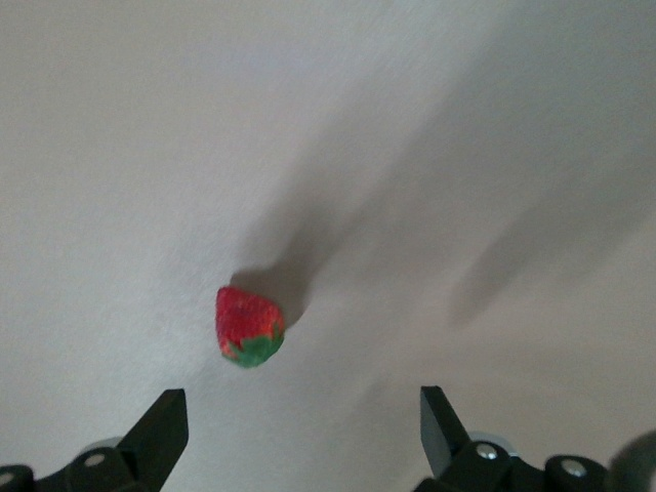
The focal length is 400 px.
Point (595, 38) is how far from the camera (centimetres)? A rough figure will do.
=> 16
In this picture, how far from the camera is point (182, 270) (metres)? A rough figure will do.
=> 0.19
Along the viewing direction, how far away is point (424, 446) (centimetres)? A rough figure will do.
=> 14
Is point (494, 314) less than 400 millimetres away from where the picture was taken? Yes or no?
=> yes
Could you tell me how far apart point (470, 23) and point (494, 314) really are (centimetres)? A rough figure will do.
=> 13
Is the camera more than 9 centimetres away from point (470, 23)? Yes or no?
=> yes
